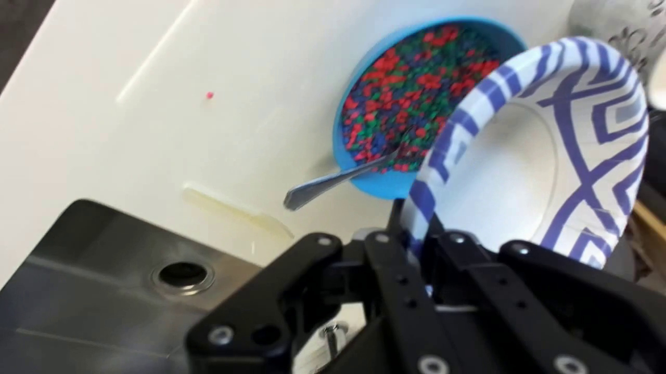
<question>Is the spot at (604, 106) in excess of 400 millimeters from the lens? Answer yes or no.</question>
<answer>no</answer>
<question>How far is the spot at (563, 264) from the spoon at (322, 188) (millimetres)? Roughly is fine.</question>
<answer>232 millimeters</answer>
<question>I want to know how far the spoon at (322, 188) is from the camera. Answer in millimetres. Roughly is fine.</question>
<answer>330 millimeters</answer>
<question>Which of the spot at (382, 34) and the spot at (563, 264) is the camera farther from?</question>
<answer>the spot at (382, 34)</answer>
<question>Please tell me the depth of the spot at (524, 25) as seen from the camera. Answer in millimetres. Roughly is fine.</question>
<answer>353 millimeters</answer>
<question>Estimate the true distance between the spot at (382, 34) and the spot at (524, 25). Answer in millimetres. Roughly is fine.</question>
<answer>138 millimeters</answer>
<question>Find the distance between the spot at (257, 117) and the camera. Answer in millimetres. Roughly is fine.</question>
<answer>355 millimeters</answer>
